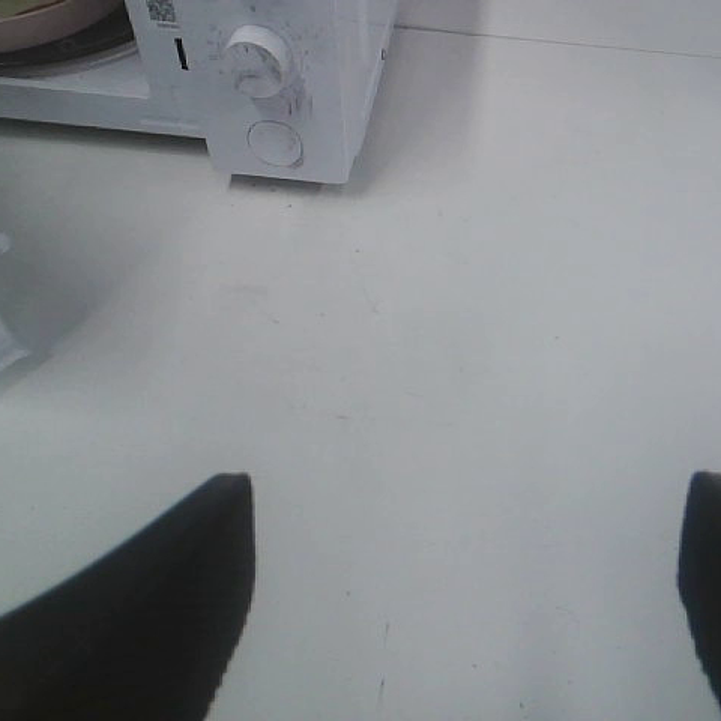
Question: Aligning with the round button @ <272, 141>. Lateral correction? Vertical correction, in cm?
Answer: 12.2 centimeters left, then 1.3 centimeters up

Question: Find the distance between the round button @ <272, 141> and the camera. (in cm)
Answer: approx. 49.3 centimeters

